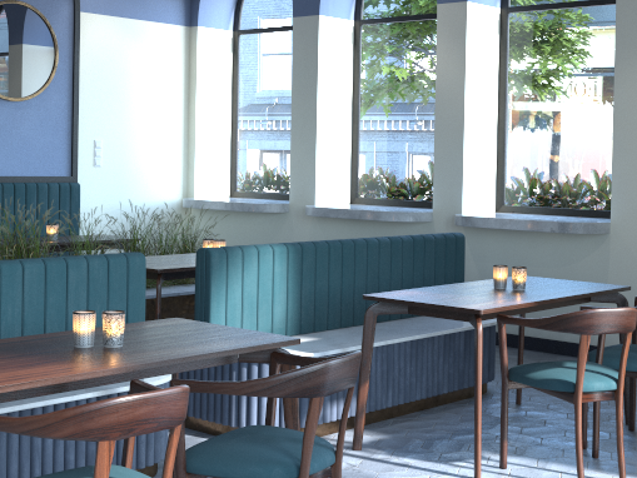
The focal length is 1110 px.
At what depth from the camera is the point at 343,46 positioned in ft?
32.7

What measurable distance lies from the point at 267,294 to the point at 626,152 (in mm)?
3241

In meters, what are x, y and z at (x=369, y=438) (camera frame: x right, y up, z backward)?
(0.26, -1.01, -5.68)

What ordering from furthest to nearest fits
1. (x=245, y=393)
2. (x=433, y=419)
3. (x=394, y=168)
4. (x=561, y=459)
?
(x=394, y=168) > (x=433, y=419) > (x=561, y=459) > (x=245, y=393)

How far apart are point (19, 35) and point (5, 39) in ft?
0.45

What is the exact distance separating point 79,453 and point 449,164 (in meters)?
4.93

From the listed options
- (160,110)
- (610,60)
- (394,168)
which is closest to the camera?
(610,60)

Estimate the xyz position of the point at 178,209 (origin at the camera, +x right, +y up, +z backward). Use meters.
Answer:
(-1.37, 0.29, -10.93)

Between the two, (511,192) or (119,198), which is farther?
(119,198)

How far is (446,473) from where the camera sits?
507 centimetres

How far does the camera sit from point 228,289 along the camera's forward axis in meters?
5.66

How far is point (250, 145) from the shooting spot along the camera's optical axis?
1107cm

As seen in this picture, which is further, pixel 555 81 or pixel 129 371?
pixel 555 81

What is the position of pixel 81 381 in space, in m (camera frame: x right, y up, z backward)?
(-0.75, -0.45, -3.57)

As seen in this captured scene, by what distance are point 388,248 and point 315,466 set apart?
3.12 meters

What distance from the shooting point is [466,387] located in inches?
258

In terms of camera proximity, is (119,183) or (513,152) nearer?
(513,152)

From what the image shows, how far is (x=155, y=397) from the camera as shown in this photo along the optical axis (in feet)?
9.72

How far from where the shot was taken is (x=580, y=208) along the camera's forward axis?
28.2 feet

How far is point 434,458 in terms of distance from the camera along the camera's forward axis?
17.4 ft

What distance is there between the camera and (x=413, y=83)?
9665 millimetres

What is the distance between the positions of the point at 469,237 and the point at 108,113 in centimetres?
366

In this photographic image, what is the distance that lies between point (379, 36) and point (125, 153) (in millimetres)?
2612
